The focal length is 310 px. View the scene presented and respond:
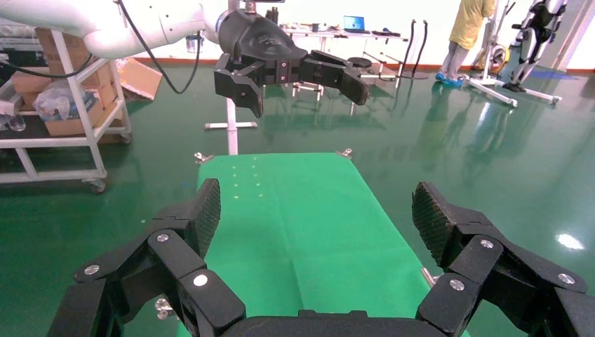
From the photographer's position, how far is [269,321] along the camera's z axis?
7.0 centimetres

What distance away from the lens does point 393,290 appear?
2.314 ft

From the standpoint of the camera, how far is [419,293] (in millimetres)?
704

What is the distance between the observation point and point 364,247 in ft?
2.692
